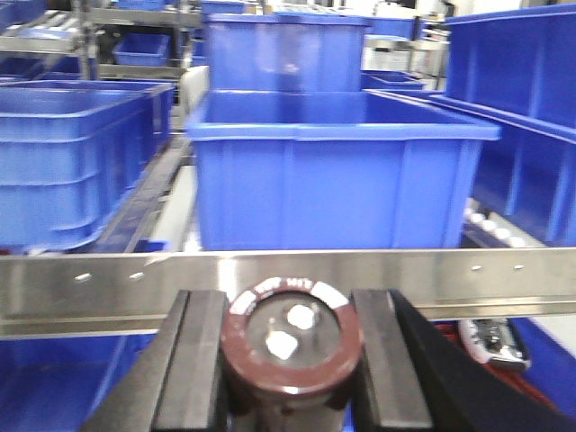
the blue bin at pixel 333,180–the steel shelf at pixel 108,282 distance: 11 inches
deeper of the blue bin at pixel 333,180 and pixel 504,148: pixel 504,148
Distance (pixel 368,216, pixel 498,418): 19 inches
